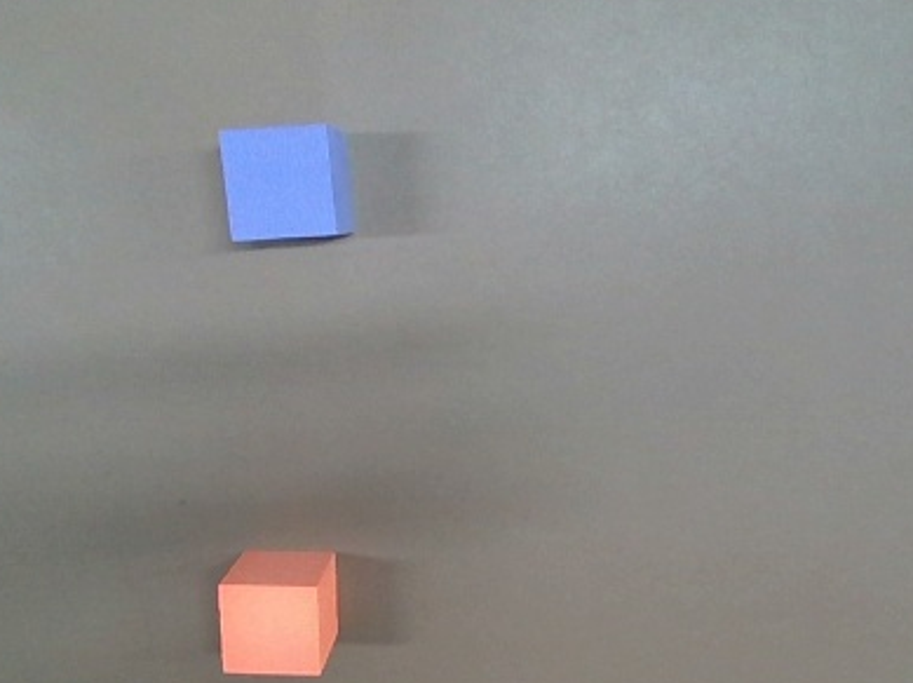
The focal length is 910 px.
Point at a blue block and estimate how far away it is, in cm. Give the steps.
Pixel: (285, 170)
Edges: (283, 128), (290, 238)
Apparent size = √((290 − 283)² + (238 − 128)²) = 110 px
Physical size ≈ 5.9 cm
Depth = focal length × physical size ÷ apparent size = 910 × 5.9 ÷ 110 = 48.8 cm
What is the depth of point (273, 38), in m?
0.534
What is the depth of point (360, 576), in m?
0.616
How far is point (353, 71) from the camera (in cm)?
53.8
